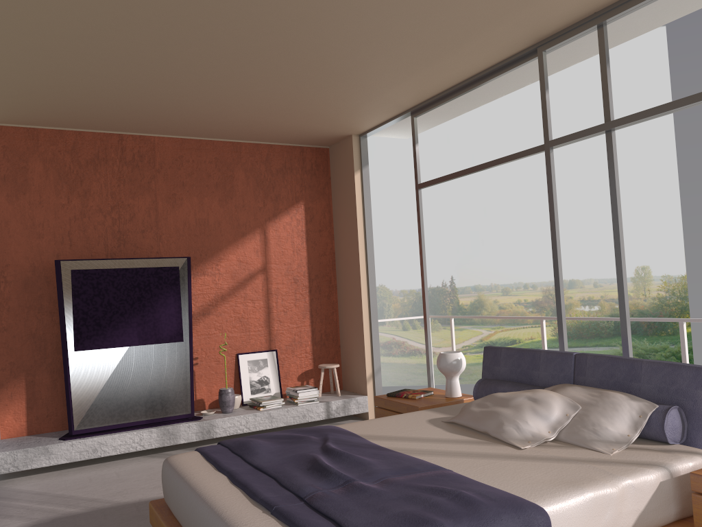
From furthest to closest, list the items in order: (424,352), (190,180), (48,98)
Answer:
(424,352) > (190,180) > (48,98)

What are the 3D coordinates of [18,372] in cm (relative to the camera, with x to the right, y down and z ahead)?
(-305, 100, 557)

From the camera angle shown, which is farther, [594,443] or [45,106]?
[45,106]

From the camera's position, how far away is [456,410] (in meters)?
4.13

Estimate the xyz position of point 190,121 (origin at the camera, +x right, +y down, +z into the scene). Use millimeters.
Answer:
(-1562, -1382, 5909)

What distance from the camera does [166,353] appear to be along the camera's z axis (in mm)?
5781

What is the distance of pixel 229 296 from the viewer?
6.57 metres

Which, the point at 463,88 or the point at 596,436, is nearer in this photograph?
the point at 596,436

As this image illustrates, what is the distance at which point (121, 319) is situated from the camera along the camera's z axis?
5630 millimetres

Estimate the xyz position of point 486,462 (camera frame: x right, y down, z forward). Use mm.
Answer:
(645, 946, 2897)

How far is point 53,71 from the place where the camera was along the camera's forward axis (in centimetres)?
448

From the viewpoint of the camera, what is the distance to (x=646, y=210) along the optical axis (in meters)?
22.0

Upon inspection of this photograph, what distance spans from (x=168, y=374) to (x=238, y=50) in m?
3.09

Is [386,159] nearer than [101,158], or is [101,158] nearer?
[101,158]

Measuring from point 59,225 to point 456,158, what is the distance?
19156 millimetres

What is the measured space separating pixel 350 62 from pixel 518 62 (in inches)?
51.3

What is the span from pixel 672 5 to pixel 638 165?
65.7ft

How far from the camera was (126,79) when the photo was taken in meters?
4.73

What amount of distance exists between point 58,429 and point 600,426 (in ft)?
15.9

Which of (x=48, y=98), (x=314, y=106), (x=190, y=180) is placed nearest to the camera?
(x=48, y=98)

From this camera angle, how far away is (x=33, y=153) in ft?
18.9

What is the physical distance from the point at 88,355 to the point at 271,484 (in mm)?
3404

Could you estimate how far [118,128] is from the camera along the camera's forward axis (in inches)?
237
